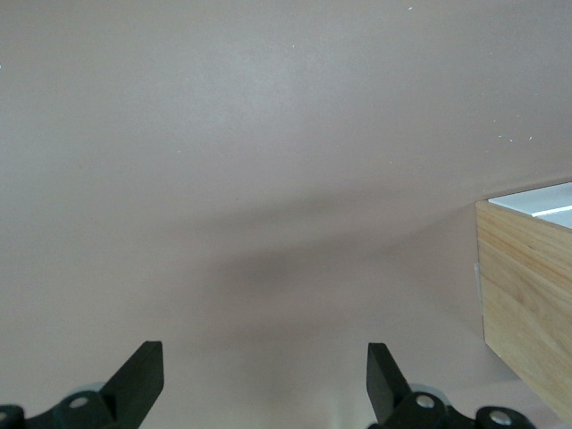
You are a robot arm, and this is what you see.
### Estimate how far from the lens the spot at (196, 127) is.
The z-distance from the camera to the spot at (196, 127) is 495 mm.

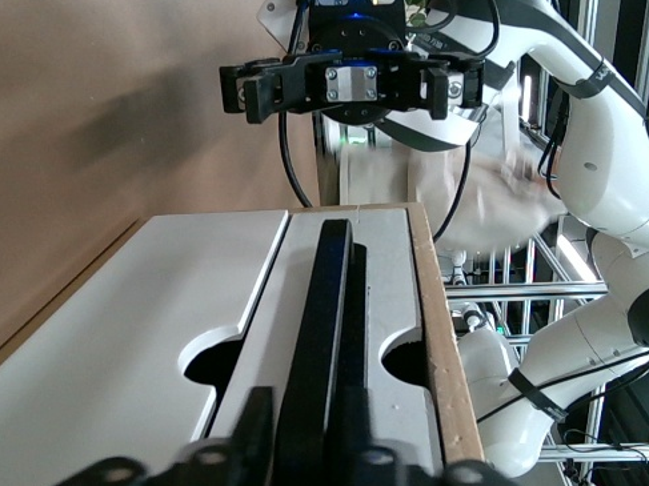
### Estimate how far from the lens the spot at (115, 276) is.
The z-distance from the camera to the spot at (115, 276) is 303 mm.

